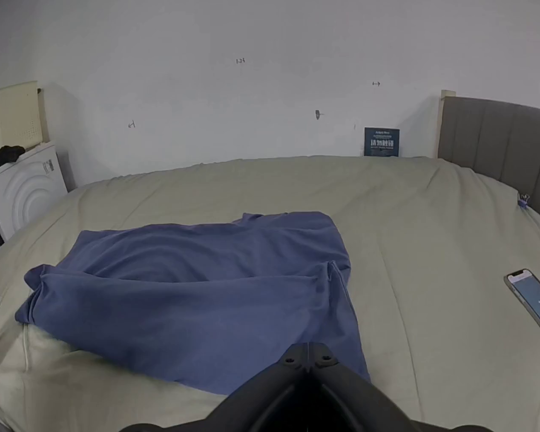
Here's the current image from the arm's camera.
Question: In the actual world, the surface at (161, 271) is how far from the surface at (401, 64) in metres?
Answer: Around 1.206 m, point to point.

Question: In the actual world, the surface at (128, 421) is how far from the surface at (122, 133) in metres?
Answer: Around 1.397 m, point to point.

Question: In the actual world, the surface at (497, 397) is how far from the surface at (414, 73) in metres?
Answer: Around 1.224 m, point to point.

